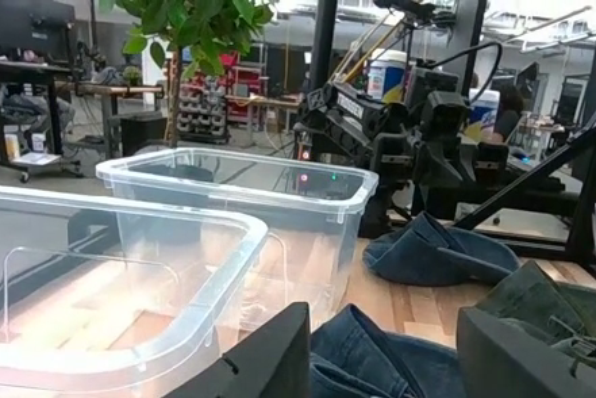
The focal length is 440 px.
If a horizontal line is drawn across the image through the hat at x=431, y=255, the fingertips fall below it.
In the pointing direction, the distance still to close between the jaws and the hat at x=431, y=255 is 41 cm.
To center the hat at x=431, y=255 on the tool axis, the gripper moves 9 cm right and 14 cm down.
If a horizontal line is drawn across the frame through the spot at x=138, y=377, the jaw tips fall above it.
